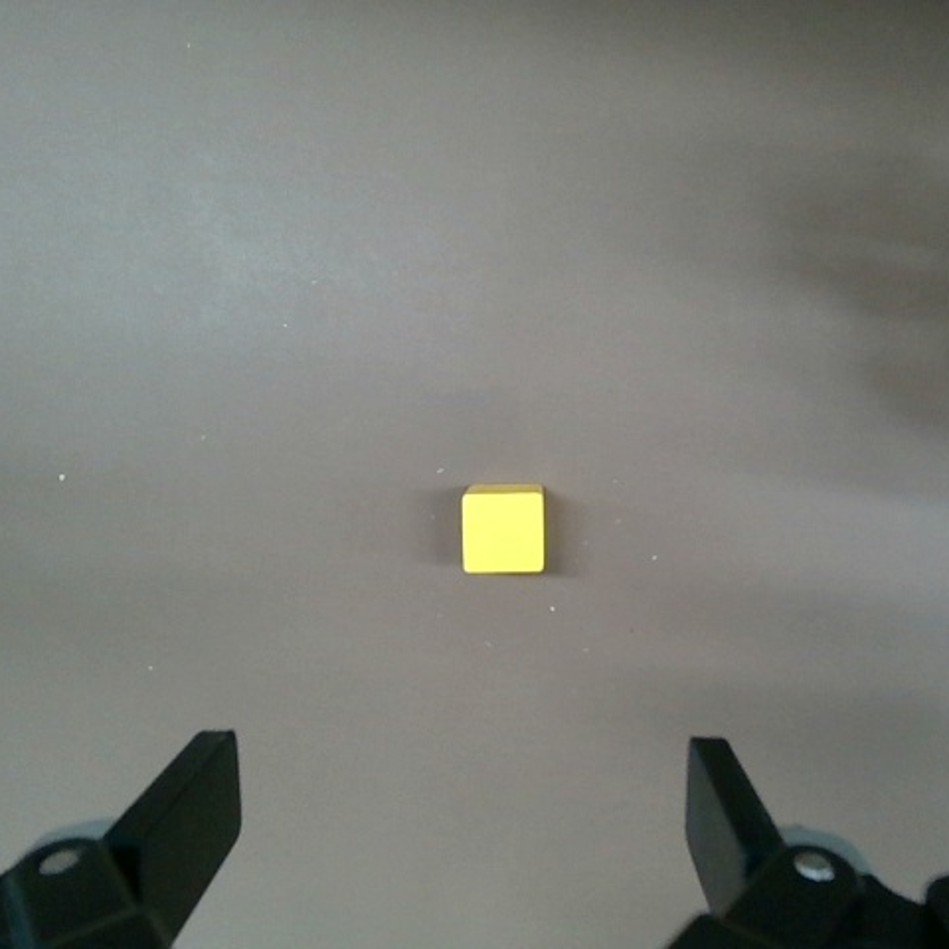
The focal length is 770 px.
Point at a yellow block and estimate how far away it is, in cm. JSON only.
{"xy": [505, 542], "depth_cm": 47.3}
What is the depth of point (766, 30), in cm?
47.9
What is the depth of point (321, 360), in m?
0.515
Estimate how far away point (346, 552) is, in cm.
52.8
